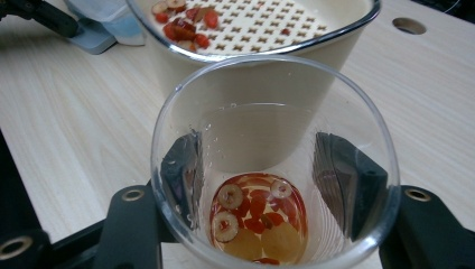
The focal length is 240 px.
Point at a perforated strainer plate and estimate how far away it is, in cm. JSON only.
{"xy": [262, 25], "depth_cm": 17.3}
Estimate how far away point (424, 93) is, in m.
0.29
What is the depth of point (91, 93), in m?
0.27
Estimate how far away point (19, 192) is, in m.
0.20
